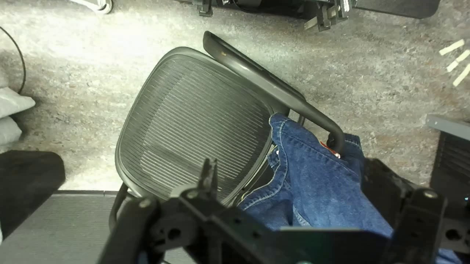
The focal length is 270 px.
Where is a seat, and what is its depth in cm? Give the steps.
Pixel: (209, 98)
Endpoints: (166, 53), (236, 198)
Size in pixels = √((236 − 166)² + (198 − 53)²) = 161 px
Real size ≈ 53.4 cm
Depth = focal length × real size / size in pixels = 270 × 53.4 / 161 = 89.6 cm
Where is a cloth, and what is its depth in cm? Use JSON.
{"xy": [312, 196], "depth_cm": 48.3}
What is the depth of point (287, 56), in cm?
119.8
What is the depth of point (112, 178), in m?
1.413
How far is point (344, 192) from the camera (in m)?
0.436
